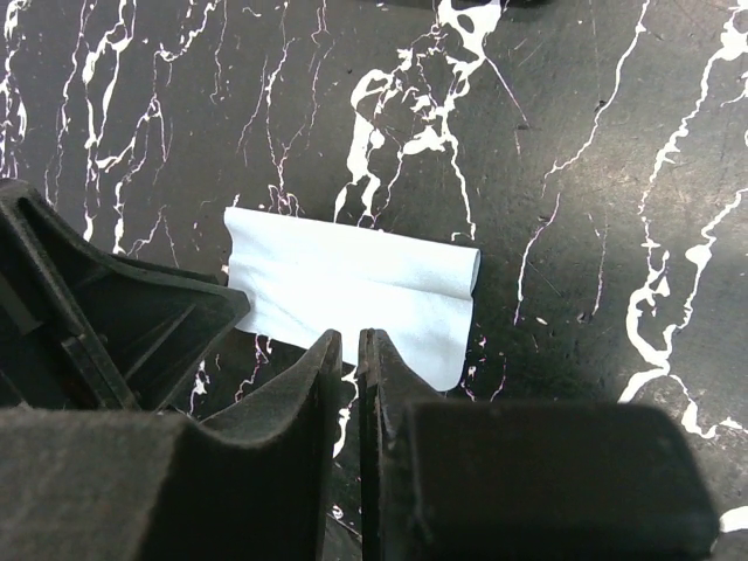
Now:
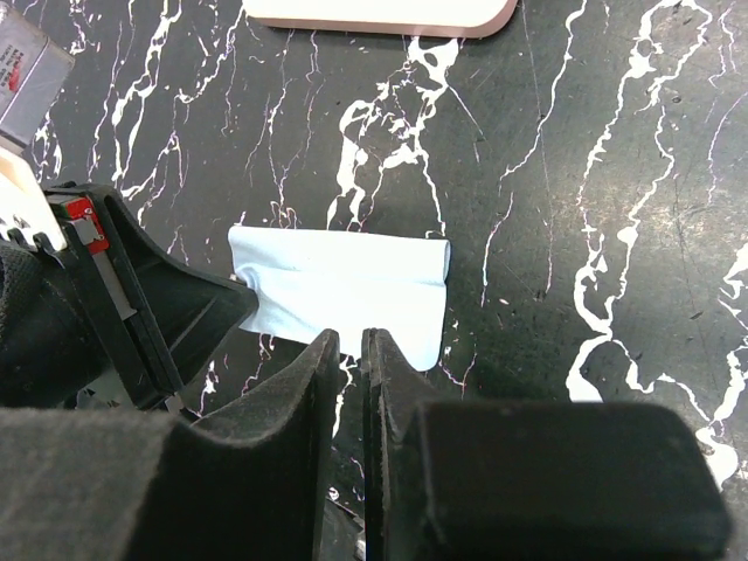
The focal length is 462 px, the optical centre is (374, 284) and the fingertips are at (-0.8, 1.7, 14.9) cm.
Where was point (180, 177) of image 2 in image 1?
[163, 149]
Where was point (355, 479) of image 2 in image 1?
[361, 499]
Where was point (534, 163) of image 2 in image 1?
[588, 159]
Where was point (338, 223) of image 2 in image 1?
[347, 216]
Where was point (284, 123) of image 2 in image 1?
[285, 92]
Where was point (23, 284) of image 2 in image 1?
out of view
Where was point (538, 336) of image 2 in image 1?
[580, 363]
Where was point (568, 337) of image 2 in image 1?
[616, 367]
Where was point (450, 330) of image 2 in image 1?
[476, 348]
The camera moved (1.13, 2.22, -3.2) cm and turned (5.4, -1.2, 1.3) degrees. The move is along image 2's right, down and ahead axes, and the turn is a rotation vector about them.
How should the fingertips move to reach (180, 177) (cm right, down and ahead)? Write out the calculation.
In image 1: (163, 149)
Lens distortion: small
With the camera's turn undone = (163, 149) rotated by (-5.4, 1.2, -1.3) degrees = (177, 201)
Disparity in y = 201 - 177 = 24 px
Pixels from centre = 201 - 284 = -83 px
Depth = (focal length × move down - pixels from centre × move ahead) / disparity = (462 × 2.22 - (-83) × (-3.2)) / 24 = (1025.64 - 265.6) / 24 = 760.04 / 24 = 31.7 cm
Right of the camera ≈ -13.5 cm
Down from the camera ≈ -7.5 cm
Offset = (right, down, depth) - fingertips = (-13.5, -7.5, 31.7) - (-0.8, 1.7, 14.9) = (-12.7, -9.2, 16.8) cm
Is that point where the fingertips would close? no
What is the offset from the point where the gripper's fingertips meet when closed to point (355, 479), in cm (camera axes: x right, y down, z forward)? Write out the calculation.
In image 1: (361, 499)
Lens distortion: small
With the camera's turn undone = (361, 499) rotated by (-5.4, 1.2, -1.3) degrees = (376, 555)
Disparity in y = 555 - 479 = 76 px
Pixels from centre = 555 - 284 = 271 px
Depth = (focal length × move down - pixels from centre × move ahead) / disparity = (462 × 2.22 - 271 × (-3.2)) / 76 = (1025.64 - (-867.2)) / 76 = 1892.84 / 76 = 24.9 cm
Right of the camera = (x - centre x) × depth / focal length = (355 - 374) × 24.9 / 462 = -1.0 cm
Down from the camera = (y - centre y) × depth / focal length = (479 - 284) × 24.9 / 462 = 10.5 cm
Offset = (right, down, depth) - fingertips = (-1.0, 10.5, 24.9) - (-0.8, 1.7, 14.9) = (-0.2, 8.8, 10.0) cm
Is that point where the fingertips would close? no
